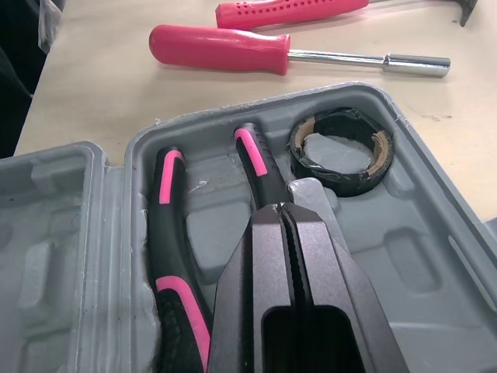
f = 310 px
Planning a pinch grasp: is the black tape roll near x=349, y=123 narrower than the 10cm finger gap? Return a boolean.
true
